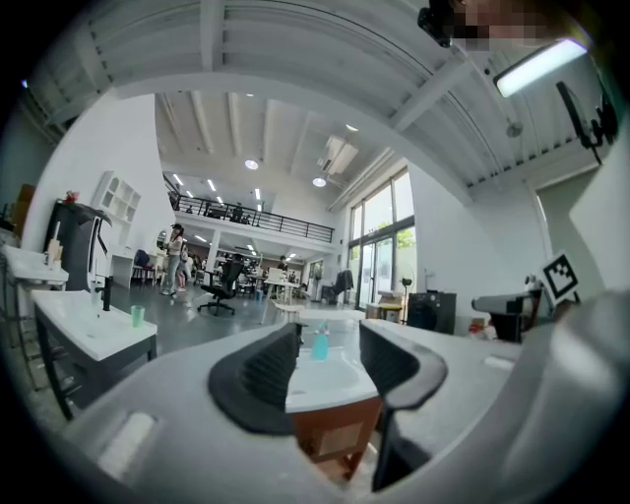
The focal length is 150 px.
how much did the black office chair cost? can't tell from a photo
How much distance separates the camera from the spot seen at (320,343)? approx. 0.70m
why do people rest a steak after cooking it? so it keeps more of its juices
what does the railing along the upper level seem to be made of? metal, by the look of it
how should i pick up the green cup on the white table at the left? grip its sides gently and keep it upright
